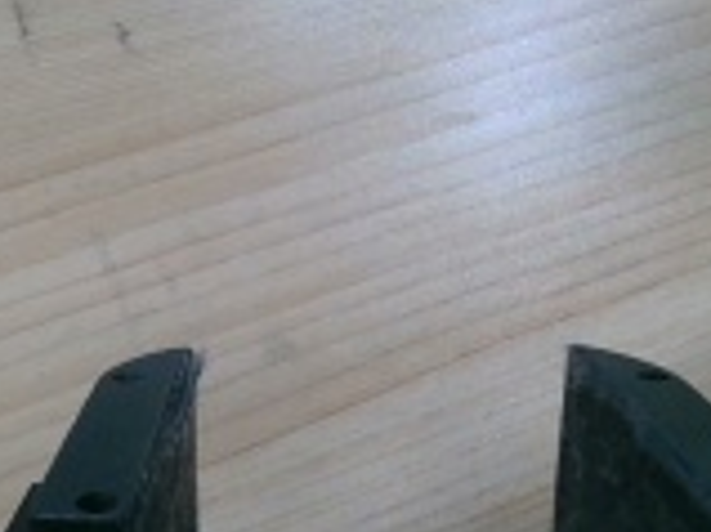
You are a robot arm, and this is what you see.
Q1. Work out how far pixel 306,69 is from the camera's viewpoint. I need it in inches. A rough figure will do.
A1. 8 inches

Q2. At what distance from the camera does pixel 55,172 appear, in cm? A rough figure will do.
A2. 19 centimetres

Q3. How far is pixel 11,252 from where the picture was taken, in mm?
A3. 170 millimetres

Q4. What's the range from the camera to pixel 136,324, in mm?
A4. 158 millimetres

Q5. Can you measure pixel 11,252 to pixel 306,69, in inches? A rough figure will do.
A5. 3 inches

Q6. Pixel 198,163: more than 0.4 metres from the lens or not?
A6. No

